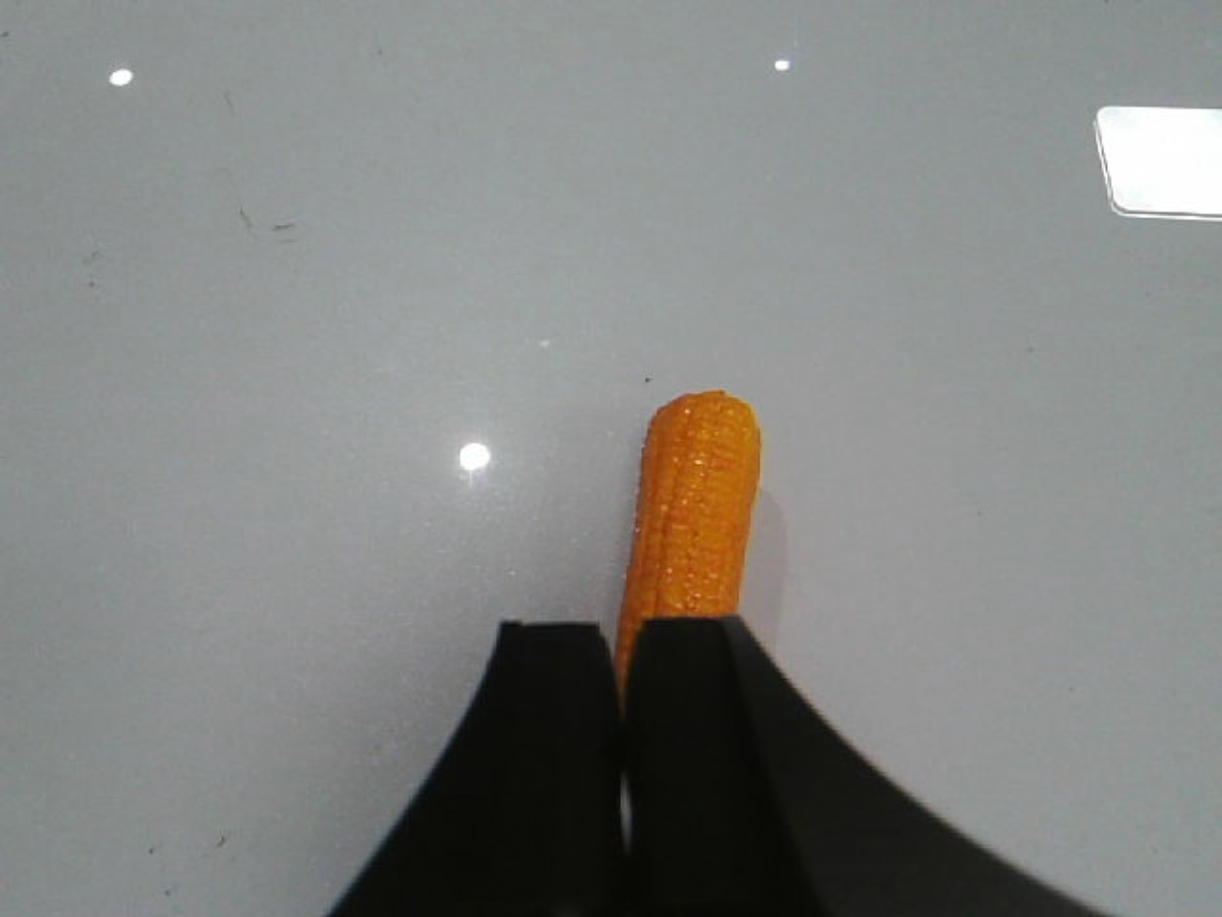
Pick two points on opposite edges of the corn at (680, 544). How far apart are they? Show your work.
Actual size ≈ 3.9 cm
Edges: (634, 538), (745, 553)
Size in the image = √((745 − 634)² + (553 − 538)²) = 112 px
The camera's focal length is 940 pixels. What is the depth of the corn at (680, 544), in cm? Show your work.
Depth = focal length × actual size / size in the image = 940 × 3.9 / 112 = 32.7 cm
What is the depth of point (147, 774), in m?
0.329
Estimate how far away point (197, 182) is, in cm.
48.5
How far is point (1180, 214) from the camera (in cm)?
43.9
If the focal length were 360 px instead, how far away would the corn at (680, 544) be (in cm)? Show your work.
Depth = focal length × actual size / size in the image = 360 × 3.9 / 112 = 12.5 cm
